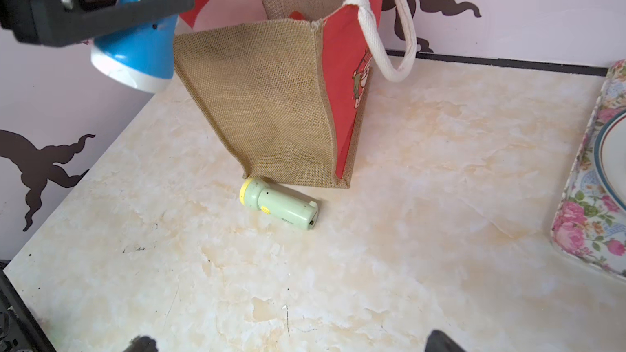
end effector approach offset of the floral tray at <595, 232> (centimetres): 19
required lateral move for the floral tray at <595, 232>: right
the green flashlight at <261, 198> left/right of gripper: left
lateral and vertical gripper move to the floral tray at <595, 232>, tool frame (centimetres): right 33, down 8
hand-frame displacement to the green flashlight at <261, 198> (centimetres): left 5, down 10, forward 30
